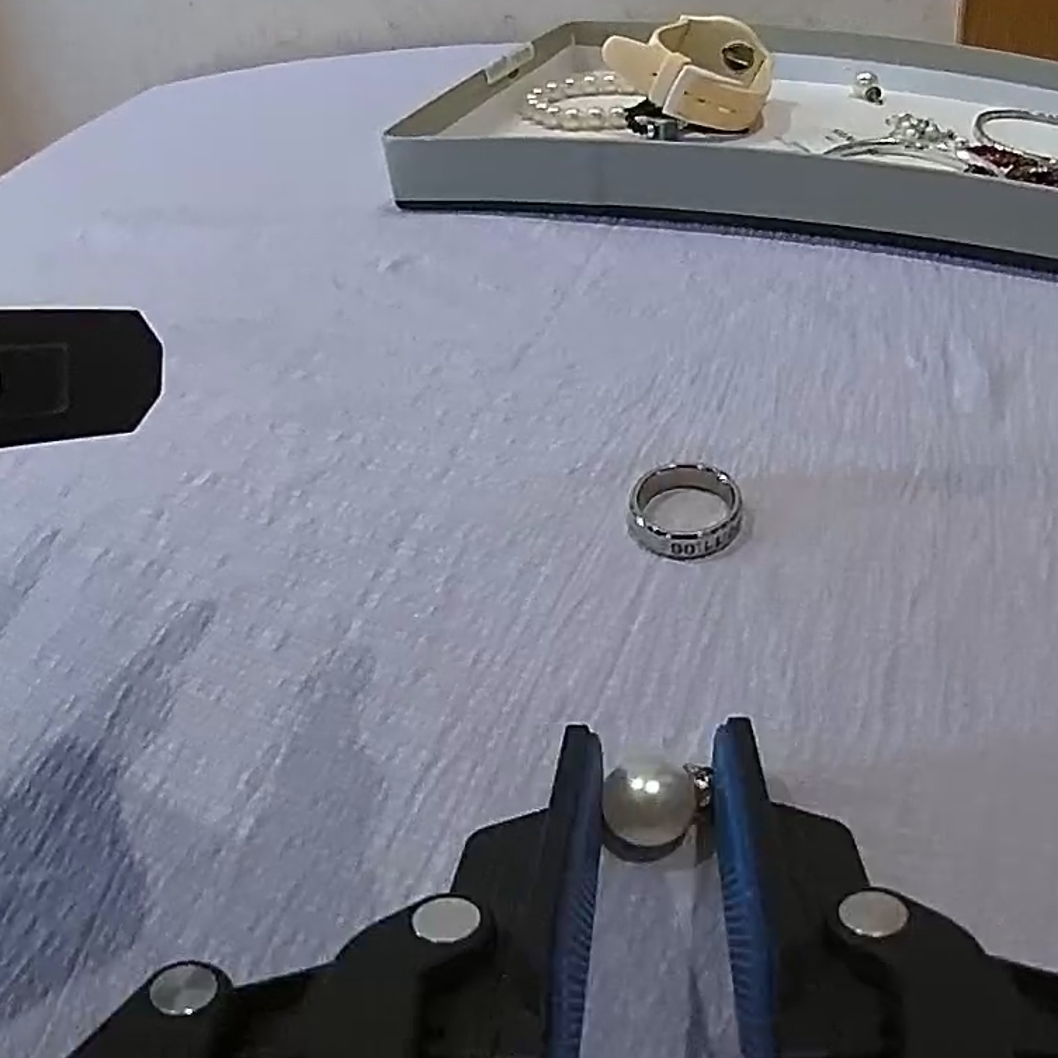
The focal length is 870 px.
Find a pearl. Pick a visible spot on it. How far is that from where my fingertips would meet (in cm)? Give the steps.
Where the fingertips would meet: pixel (663, 777), depth: about 12.9 cm
Pearl: pixel (648, 798), depth: about 12.0 cm
Forward = object depth - fingertip depth = 12.0 - 12.9 = -0.9 cm
Right of the fingertips: about -0.2 cm
Down from the fingertips: about 0.1 cm
Total distance = sqrt(forward^2 + right^2 + down^2) = sqrt((-0.9)^2 + (-0.2)^2 + 0.1^2) = 0.9 cm
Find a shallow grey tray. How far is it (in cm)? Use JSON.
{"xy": [453, 158], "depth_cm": 26.5}
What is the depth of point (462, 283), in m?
0.242
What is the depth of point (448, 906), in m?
0.078
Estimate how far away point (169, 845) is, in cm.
12.2
